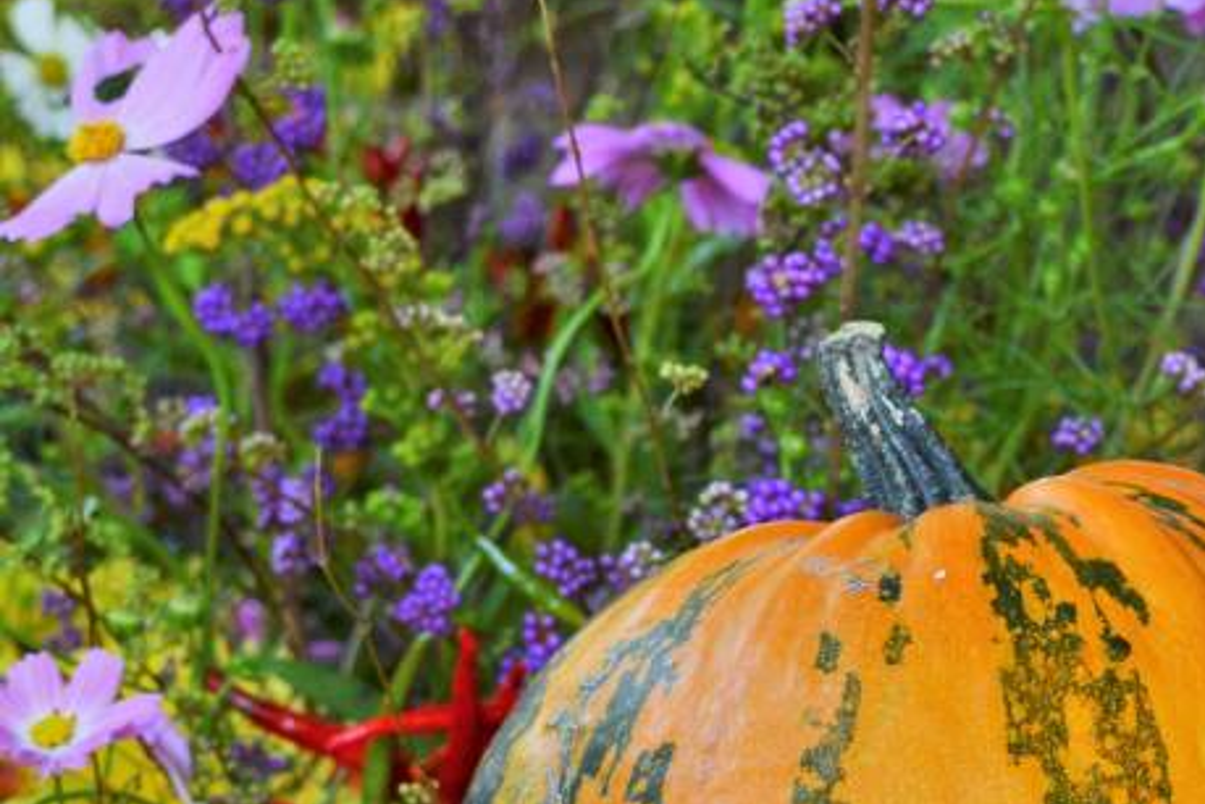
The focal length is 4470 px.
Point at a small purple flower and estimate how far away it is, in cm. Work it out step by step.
Position in the image: (660, 169)
Edge pixels: (555, 143), (765, 198)
Span in pixels = √((765 - 555)² + (198 - 143)²) = 217 px
Actual span ≈ 5.8 cm
Distance from the camera = focal length · actual span / span in pixels = 4470 · 5.8 / 217 = 119.5 cm
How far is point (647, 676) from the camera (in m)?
0.940
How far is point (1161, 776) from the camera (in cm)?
90.5
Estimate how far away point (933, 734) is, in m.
0.906
